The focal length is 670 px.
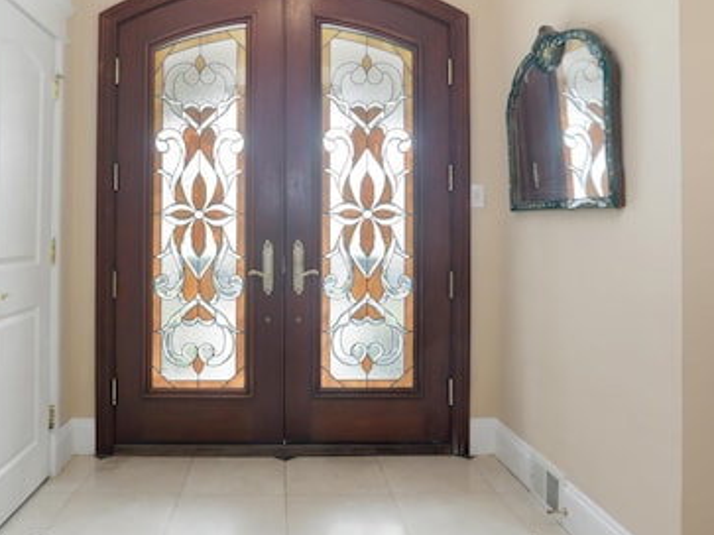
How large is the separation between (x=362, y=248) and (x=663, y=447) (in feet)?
6.10

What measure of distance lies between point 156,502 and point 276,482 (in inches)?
23.0

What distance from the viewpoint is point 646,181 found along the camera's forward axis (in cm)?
227

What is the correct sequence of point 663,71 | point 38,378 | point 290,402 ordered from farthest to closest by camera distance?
point 290,402, point 38,378, point 663,71

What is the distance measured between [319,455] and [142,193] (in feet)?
5.62

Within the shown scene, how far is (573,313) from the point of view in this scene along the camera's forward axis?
2.83 metres

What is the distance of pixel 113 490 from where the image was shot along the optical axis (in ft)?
9.99

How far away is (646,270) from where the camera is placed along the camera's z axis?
2271mm

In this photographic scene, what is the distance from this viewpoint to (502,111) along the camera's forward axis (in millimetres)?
3666

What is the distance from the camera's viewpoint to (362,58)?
3655 mm

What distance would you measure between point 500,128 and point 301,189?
1.13 metres

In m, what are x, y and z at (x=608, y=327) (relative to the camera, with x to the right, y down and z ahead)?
(0.90, 0.21, 2.52)

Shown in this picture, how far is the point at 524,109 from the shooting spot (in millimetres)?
3098

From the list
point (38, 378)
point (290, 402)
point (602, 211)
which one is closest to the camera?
point (602, 211)

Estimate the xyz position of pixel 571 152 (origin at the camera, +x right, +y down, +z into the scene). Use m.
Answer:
(0.83, -0.45, 2.70)

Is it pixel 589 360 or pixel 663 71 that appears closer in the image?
pixel 663 71

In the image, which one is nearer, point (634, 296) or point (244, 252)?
point (634, 296)

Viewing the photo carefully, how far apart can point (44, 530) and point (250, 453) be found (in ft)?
3.92

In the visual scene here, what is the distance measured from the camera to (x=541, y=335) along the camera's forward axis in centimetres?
318

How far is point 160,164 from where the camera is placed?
11.5 ft

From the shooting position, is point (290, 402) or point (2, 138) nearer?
point (2, 138)

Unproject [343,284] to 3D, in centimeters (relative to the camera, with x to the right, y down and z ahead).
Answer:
(-8, 9, 365)

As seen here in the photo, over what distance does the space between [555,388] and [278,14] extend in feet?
7.75
